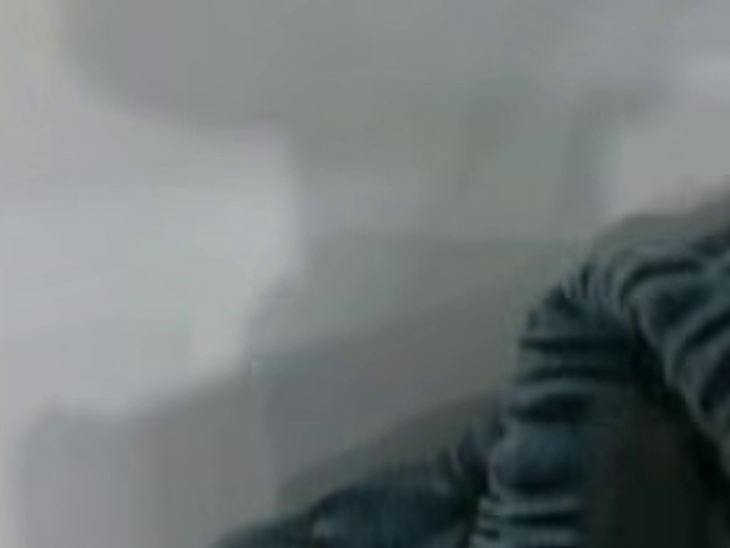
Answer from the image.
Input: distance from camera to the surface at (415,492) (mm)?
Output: Approximately 153 mm
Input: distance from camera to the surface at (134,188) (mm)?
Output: Approximately 171 mm
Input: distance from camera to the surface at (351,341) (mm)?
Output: Approximately 175 mm
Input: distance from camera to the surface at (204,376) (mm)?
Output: Approximately 174 mm
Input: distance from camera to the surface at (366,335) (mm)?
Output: Approximately 175 mm
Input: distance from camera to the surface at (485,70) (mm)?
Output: Approximately 173 mm
